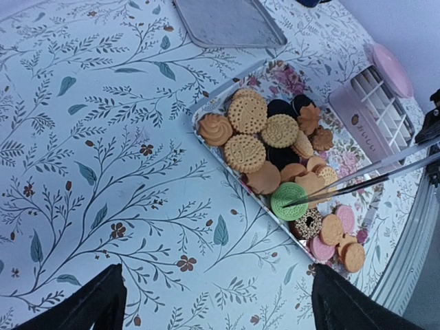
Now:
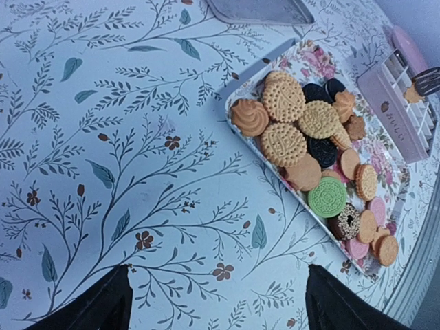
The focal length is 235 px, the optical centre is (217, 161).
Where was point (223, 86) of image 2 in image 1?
[194, 103]
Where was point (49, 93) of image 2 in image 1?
[47, 105]
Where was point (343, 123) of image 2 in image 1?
[308, 135]
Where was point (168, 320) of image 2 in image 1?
[135, 304]
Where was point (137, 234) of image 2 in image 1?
[112, 225]
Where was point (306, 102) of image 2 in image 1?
[269, 115]
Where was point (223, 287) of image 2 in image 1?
[187, 278]
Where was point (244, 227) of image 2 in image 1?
[207, 225]
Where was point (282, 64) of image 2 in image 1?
[251, 83]
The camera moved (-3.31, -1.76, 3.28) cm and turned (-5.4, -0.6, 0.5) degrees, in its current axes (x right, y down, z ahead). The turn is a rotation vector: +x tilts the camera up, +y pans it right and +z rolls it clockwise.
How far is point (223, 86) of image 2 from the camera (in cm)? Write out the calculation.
Match in image 1: (194, 103)
Lens distortion: small
With the camera's turn undone = (194, 103) rotated by (5.4, 0.6, -0.5) degrees = (195, 79)
Disparity in x = 195 − 223 = -28 px
Pixels from centre = 195 − 217 = -22 px
Depth = (focal length × move right − pixels from centre × move ahead) ÷ disparity = (235 × (-3.31) − (-22) × 3.28) ÷ (-28) = (-777.85 − (-72.16)) ÷ (-28) = -705.69 ÷ (-28) = 25.2 cm
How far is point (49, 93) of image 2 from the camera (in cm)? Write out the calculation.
Match in image 1: (47, 105)
Lens distortion: too large to triangulate
Depth by eye ≈ 18.1 cm
